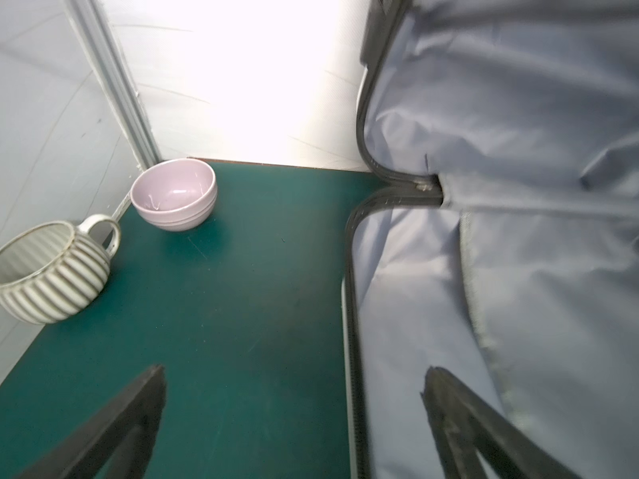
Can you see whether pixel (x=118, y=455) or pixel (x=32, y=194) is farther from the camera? pixel (x=32, y=194)
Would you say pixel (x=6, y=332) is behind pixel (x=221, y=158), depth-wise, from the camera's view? no
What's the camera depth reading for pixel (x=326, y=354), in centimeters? 28.5
